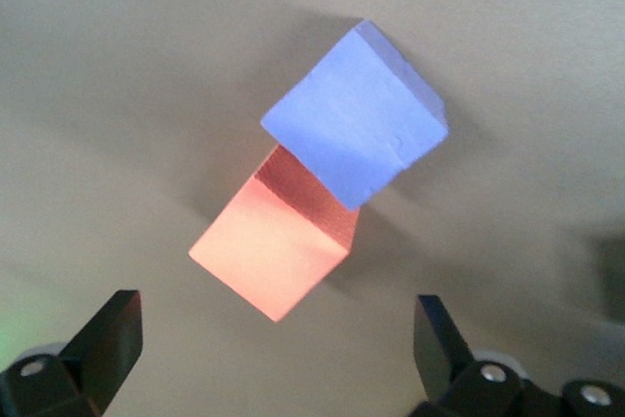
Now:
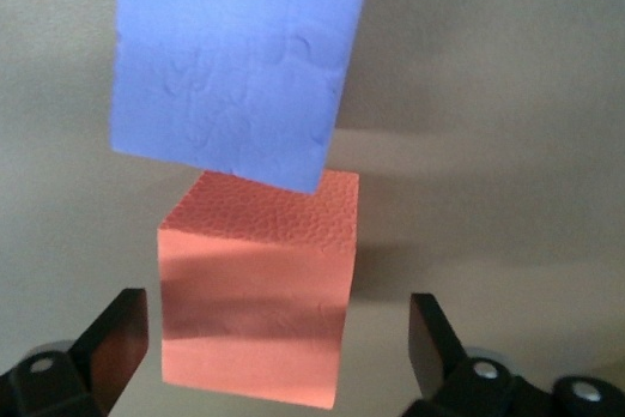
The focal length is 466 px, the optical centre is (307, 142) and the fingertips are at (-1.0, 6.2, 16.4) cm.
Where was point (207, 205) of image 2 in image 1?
[277, 173]
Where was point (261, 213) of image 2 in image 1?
[305, 197]
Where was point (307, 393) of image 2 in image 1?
[268, 307]
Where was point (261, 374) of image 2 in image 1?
[250, 282]
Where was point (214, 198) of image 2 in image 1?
[282, 171]
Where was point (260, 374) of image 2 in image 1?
[250, 282]
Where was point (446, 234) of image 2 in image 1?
[387, 264]
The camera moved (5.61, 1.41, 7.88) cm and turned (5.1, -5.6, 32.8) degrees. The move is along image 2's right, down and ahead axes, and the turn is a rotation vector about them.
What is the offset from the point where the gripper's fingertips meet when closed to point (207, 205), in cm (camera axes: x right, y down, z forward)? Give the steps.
Match in image 1: (277, 173)
Lens distortion: small
Corrected for the turn = (277, 173) rotated by (-5.1, 5.6, -32.8) degrees = (354, 212)
Disparity in x = 354 - 207 = 147 px
Pixels from centre = 354 - 307 = 47 px
Depth = (focal length * move right - pixels from centre * move ahead) / disparity = (466 * 5.61 - 47 * 7.88) / 147 = (2614.26 - 370.36) / 147 = 2243.9 / 147 = 15.3 cm
Right of the camera = (x - centre x) * depth / focal length = (207 - 307) * 15.3 / 466 = -3.3 cm
Down from the camera = (y - centre y) * depth / focal length = (205 - 142) * 15.3 / 466 = 2.1 cm
Offset = (right, down, depth) - fingertips = (-3.3, 2.1, 15.3) - (-1.0, 6.2, 16.4) = (-2.3, -4.1, -1.1) cm
Would the fingertips close on that exact spot? no
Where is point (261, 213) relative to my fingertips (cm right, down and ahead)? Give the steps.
Match in image 1: (305, 197)
Lens distortion: small
Corrected for the turn = (305, 197) rotated by (-5.1, 5.6, -32.8) degrees = (391, 217)
Disparity in x = 391 - 261 = 130 px
Pixels from centre = 391 - 307 = 84 px
Depth = (focal length * move right - pixels from centre * move ahead) / disparity = (466 * 5.61 - 84 * 7.88) / 130 = (2614.26 - 661.92) / 130 = 1952.34 / 130 = 15.0 cm
Right of the camera = (x - centre x) * depth / focal length = (261 - 307) * 15.0 / 466 = -1.5 cm
Down from the camera = (y - centre y) * depth / focal length = (213 - 142) * 15.0 / 466 = 2.3 cm
Offset = (right, down, depth) - fingertips = (-1.5, 2.3, 15.0) - (-1.0, 6.2, 16.4) = (-0.5, -3.9, -1.4) cm
Would the fingertips close on that exact spot? no
